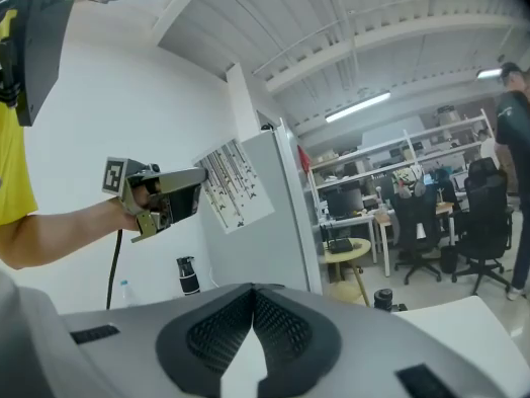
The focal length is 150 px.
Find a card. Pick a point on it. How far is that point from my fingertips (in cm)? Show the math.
Where the fingertips would meet: at (242, 278), depth ≈ 10.7 cm
Card: at (233, 187), depth ≈ 23.7 cm
Ahead = object depth - fingertip depth = 23.7 - 10.7 = 13.0 cm
Right of the fingertips ≈ -2.3 cm
Down from the fingertips ≈ -8.3 cm
Straight-line distance = √(ahead² + right² + down²) = √(13.0² + (-2.3)² + (-8.3)²) = 15.6 cm
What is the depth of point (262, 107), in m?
1.533
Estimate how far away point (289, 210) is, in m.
0.594
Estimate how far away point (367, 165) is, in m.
2.678
